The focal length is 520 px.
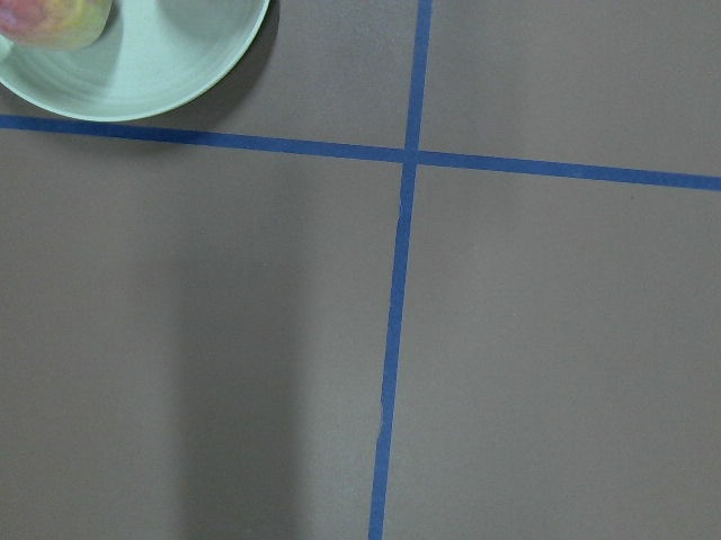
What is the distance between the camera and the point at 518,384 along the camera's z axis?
38.5cm

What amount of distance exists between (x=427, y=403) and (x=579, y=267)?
0.495 feet

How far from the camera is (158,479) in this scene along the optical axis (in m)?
0.386

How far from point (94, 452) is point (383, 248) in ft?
0.865

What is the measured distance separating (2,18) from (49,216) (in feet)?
0.437

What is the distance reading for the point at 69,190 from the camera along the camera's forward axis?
1.250 feet

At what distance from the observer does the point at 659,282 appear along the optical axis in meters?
0.384

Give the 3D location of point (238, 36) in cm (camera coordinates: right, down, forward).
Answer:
(-8.4, -16.0, 35.8)

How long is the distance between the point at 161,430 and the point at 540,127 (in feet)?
1.173

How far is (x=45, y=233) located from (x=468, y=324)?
31.8 cm

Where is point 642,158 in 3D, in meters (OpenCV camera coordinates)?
(0.207, -0.081, 0.381)

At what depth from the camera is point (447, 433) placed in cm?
38.6

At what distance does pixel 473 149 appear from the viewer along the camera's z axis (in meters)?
0.381

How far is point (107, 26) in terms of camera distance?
37.1cm

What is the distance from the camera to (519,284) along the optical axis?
0.383m

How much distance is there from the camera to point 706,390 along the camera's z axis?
38.6 cm

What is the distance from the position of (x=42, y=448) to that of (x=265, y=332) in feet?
0.617

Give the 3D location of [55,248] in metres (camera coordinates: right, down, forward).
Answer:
(-0.224, -0.015, 0.382)
